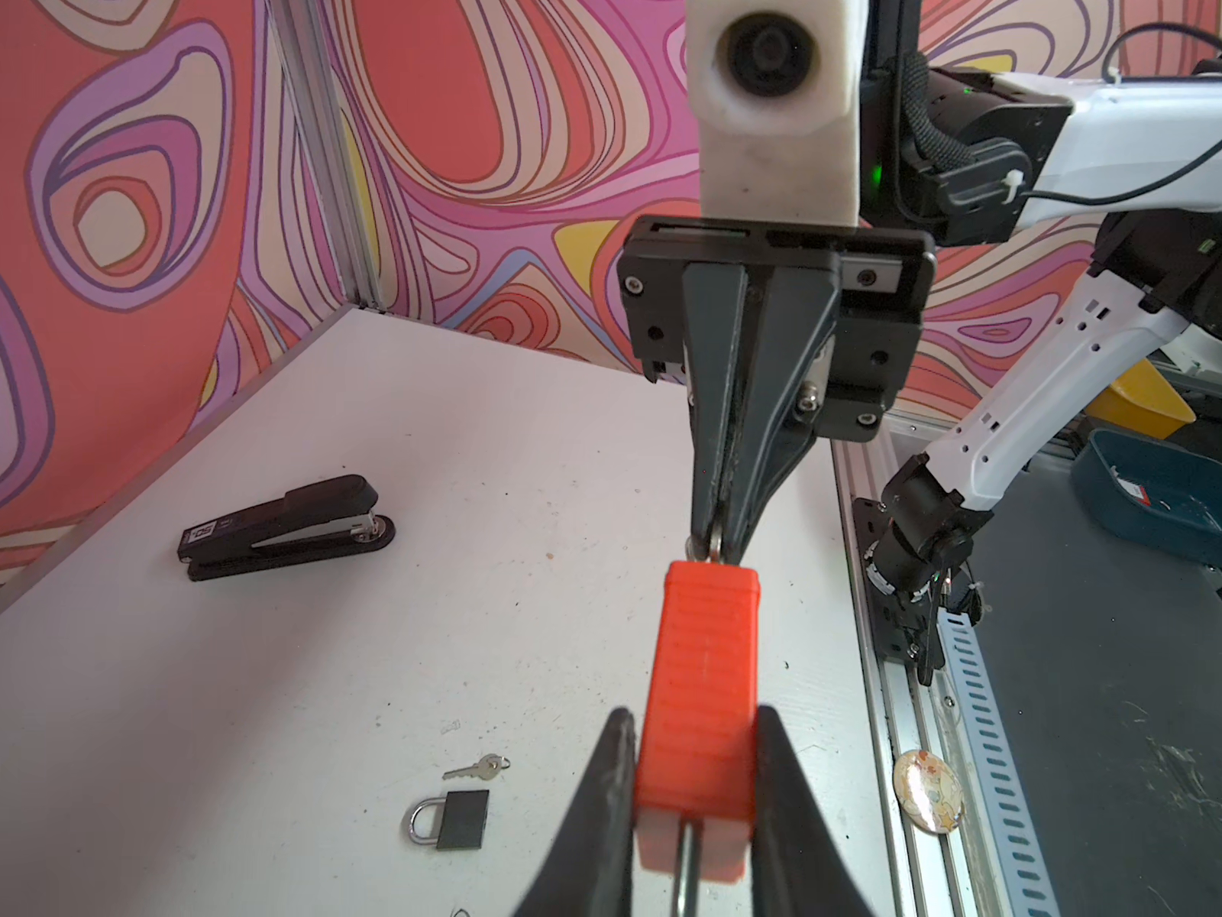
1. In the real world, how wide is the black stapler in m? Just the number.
0.06
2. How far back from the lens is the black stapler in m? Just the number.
0.48
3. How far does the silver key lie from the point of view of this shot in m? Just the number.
0.39
